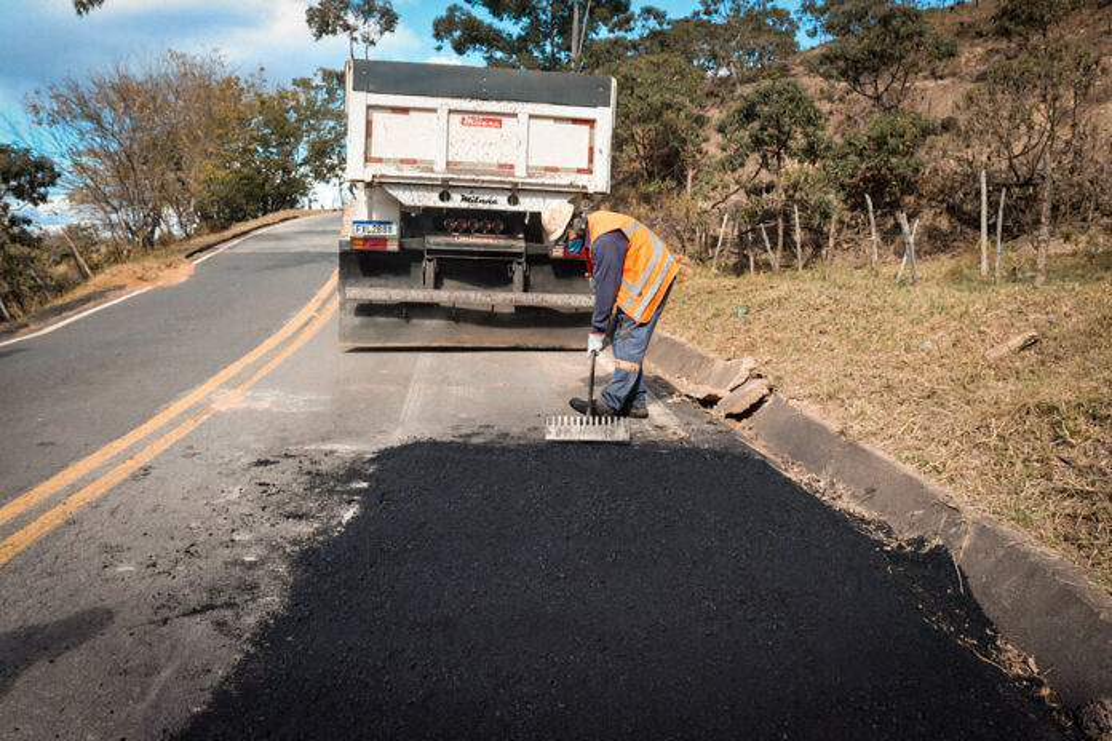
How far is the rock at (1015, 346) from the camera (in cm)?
541.0
